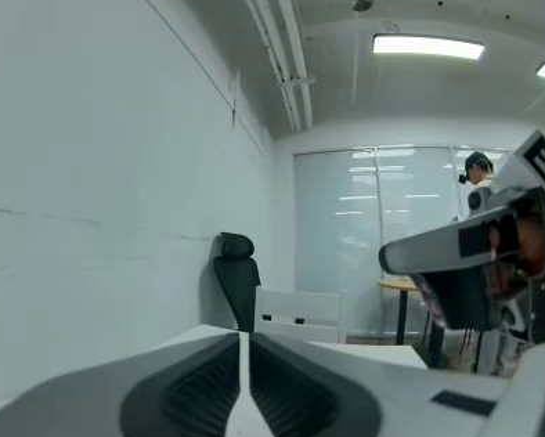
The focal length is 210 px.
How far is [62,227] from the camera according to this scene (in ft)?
1.305

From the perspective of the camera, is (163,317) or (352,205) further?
(352,205)

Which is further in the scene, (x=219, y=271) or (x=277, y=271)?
(x=277, y=271)

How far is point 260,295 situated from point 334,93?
10.042 feet

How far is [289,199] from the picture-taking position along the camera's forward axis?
2.688 metres

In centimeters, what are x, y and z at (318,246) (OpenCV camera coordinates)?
(56.9, 34.3, 252.8)

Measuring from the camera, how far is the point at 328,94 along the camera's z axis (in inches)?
110.52

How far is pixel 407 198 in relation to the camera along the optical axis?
2385 mm

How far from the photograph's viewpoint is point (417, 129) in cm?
247.1

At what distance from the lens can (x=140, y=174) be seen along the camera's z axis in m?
0.689

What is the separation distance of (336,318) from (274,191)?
2.164 metres

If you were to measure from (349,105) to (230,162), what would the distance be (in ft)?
7.190

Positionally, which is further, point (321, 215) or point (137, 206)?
point (321, 215)

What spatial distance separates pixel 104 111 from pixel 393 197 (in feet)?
9.124

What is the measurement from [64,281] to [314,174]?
265.1 centimetres

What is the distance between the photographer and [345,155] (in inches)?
103.74

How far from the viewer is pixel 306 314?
75.7cm

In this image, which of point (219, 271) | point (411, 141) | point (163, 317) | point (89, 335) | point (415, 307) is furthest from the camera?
point (411, 141)

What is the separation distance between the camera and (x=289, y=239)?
2611mm

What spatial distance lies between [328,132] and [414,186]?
1.293 m

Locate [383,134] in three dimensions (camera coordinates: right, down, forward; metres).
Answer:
(1.477, -1.107, 2.560)

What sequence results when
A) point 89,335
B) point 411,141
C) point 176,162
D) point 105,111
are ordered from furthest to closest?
point 411,141, point 176,162, point 105,111, point 89,335

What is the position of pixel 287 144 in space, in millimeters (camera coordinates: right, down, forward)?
(210, -1020, 2819)
